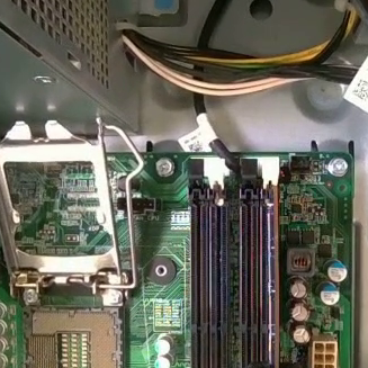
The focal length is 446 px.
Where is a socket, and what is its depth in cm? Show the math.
Position in the image: (70, 352)
Opposite edges: (30, 356), (120, 356)
Span in the image = 120 − 30 = 90 px
Physical span ≈ 3.9 cm
Depth = focal length × physical span / span in the image = 446 × 3.9 / 90 = 19.3 cm
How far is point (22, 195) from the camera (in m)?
0.187
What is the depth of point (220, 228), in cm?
18.3
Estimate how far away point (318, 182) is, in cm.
18.6
